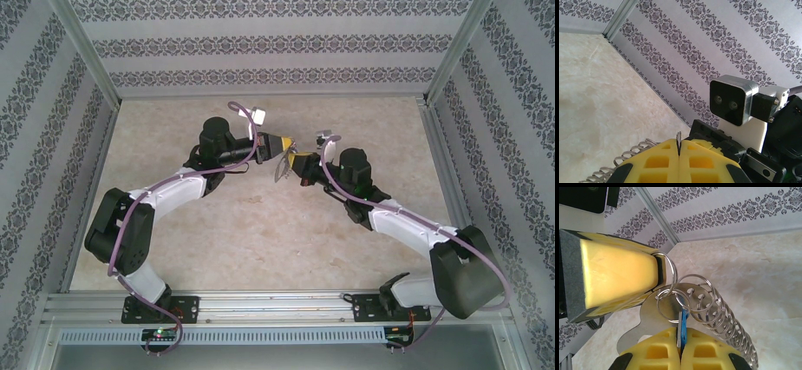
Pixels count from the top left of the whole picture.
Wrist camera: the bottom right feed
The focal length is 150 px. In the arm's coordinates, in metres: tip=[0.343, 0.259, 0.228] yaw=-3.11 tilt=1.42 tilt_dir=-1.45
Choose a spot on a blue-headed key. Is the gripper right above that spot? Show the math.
Blue-headed key: pixel (683, 325)
Where the gripper would land: (681, 336)
Offset right in the image ~ 0.009 m
Offset up in the image ~ -0.003 m
Image right, in the arm's axes = (cos(yaw), sin(yaw)) = (cos(-3.11), sin(-3.11)) = (-1.000, -0.032)
Image up, in the arm's axes = (-sin(yaw), cos(yaw)) = (0.032, -1.000)
Move = offset right * image right + offset up * image up = 0.009 * (-1.000, -0.032) + (-0.003) * (0.032, -1.000) = (-0.009, 0.003) m
Target = tip + move = (0.343, 0.259) + (-0.009, 0.003) = (0.334, 0.262) m
Distance to move = sqrt((-0.009)**2 + 0.003**2) = 0.009 m
Lined up (within 0.02 m)? 0.009 < 0.02, so yes
